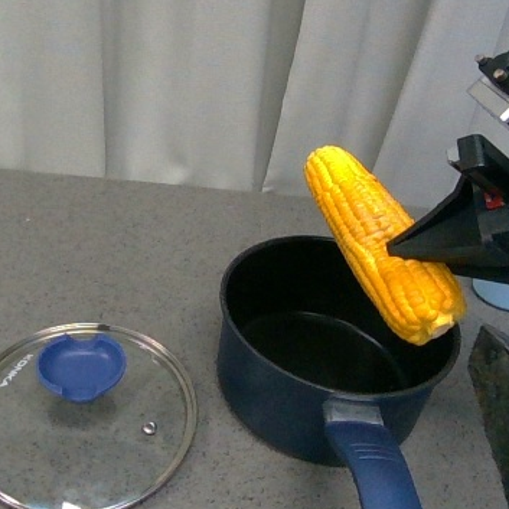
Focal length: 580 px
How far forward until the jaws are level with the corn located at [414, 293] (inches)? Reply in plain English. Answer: 7.2 inches along the approach axis.
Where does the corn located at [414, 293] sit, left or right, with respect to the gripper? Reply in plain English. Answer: I'm going with right.
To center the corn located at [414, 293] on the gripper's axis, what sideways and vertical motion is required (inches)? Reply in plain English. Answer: You'd move 5.0 inches to the right and 4.8 inches down.
